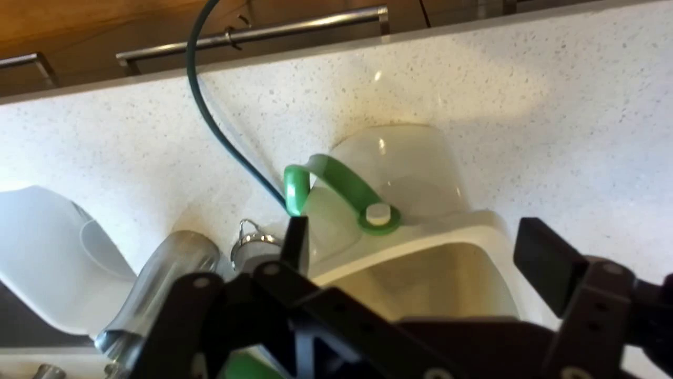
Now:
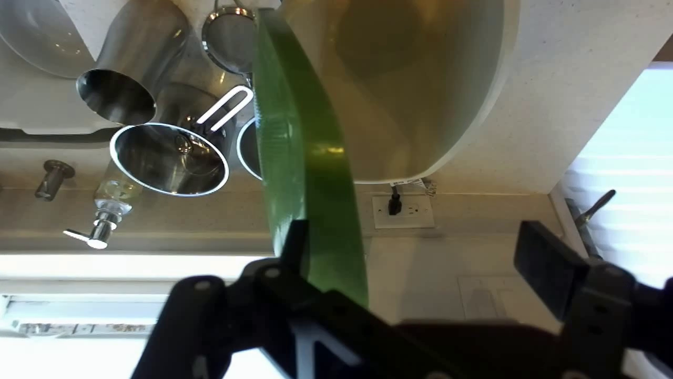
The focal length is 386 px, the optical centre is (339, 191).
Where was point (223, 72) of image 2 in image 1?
hidden
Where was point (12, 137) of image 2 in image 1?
[83, 342]
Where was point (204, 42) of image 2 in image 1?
[232, 262]
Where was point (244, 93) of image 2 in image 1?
hidden
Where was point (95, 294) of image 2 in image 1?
out of view
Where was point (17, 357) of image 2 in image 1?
out of view
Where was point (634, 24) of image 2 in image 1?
out of view
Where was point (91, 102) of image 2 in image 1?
[110, 352]
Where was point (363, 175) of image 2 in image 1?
out of view
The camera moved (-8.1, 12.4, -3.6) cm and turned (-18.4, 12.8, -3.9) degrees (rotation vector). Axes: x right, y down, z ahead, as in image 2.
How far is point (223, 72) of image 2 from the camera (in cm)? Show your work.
In image 1: hidden, so can't triangulate
Estimated depth ≈ 58.6 cm
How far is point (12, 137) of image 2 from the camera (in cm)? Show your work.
In image 1: (83, 342)
Lens distortion: small
With the camera's turn undone = (83, 342) rotated by (18.4, -12.8, 3.9) degrees = (-47, 204)
Shift in y = 204 - 137 = 67 px
Pixels from centre = 204 - 191 = 13 px
Depth = (focal length * move down - pixels from centre * move ahead) / shift = (386 * 12.4 - 13 * (-3.6)) / 67 = (4786.4 - (-46.8)) / 67 = 4833.2 / 67 = 72.1 cm
